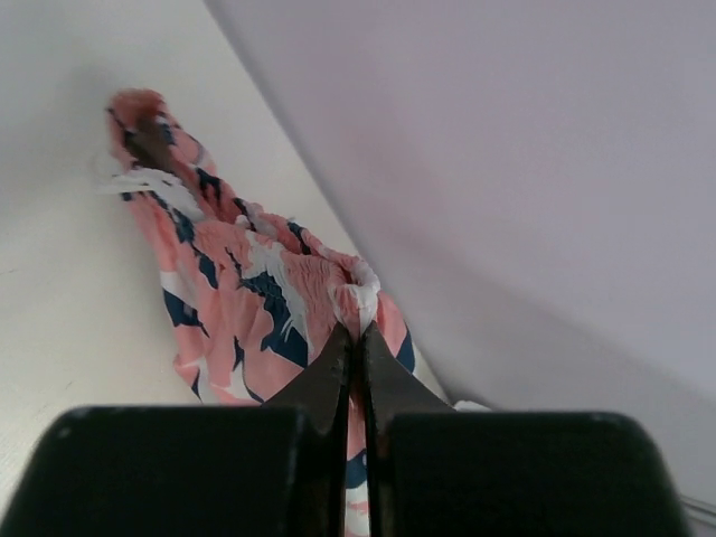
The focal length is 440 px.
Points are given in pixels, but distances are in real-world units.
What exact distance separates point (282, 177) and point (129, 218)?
8.48 inches

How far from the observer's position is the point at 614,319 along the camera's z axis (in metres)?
0.578

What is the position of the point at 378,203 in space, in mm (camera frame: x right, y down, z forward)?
(26, -101, 641)

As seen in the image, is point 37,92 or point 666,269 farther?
point 666,269

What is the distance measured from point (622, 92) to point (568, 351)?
1.372ft

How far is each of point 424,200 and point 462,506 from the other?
57.7cm

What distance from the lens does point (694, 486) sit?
0.780 metres

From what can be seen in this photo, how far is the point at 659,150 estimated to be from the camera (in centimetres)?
39.7

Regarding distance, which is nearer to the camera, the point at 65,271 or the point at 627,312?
the point at 65,271

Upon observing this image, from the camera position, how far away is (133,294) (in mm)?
461

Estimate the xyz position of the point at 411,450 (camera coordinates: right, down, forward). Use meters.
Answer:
(0.004, 0.014, 0.035)

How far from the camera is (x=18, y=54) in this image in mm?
377

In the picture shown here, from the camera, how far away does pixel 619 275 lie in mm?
522

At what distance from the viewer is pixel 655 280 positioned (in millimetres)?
501

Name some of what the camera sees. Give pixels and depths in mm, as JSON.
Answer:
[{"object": "back wall", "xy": [537, 168], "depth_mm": 472}]

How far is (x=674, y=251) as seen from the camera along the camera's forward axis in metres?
0.462

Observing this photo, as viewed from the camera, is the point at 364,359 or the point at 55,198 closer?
the point at 364,359

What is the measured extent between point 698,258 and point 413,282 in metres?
0.394
